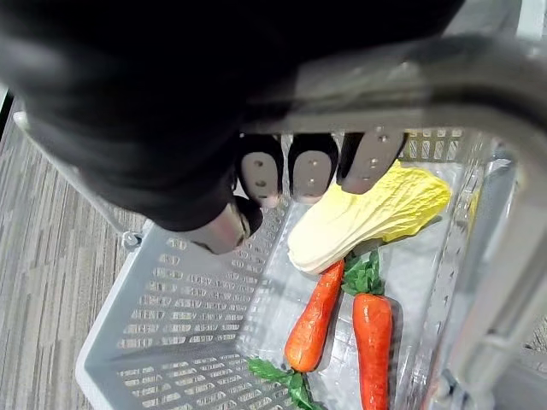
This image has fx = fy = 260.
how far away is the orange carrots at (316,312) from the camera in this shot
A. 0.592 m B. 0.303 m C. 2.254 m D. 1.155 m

B

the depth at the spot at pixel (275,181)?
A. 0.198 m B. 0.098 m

B

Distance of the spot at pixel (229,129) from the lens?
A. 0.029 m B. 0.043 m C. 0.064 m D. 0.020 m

C

